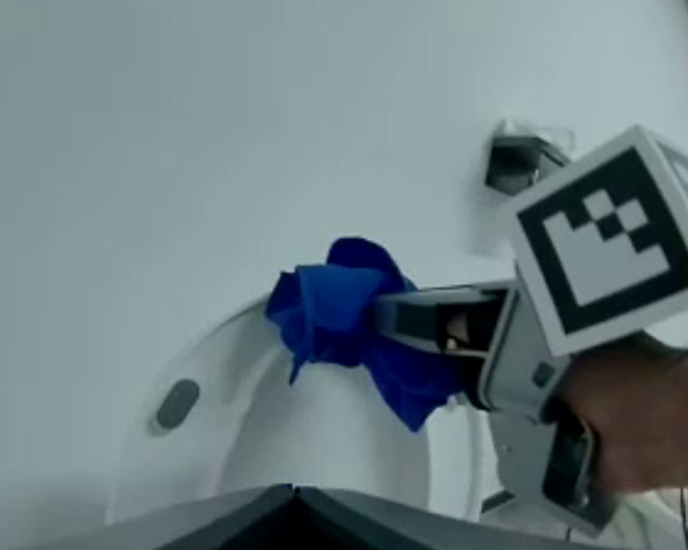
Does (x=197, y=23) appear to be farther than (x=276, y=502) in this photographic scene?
Yes

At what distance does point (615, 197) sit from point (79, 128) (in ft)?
1.651

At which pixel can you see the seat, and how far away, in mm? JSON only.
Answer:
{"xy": [224, 406], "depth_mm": 245}

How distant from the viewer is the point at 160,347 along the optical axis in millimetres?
469

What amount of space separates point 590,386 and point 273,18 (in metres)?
0.554

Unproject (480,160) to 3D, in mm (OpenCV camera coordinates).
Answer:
(267, -223, 706)

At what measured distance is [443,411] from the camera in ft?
1.146

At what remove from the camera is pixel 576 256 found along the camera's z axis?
0.129m

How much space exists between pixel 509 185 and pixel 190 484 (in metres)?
0.715

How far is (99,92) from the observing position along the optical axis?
37.2cm

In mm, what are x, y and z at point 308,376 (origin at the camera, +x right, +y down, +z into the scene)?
(-29, 86, 302)

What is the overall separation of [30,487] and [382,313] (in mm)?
592

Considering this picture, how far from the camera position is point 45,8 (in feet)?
1.023

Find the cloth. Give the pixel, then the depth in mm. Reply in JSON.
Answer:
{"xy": [335, 313], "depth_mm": 235}

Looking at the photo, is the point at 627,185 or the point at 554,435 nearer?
the point at 627,185

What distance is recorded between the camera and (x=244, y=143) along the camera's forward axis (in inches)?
18.90

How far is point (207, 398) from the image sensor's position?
0.783 feet

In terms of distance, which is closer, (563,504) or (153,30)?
(563,504)

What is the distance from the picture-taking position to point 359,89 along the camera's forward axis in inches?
21.68
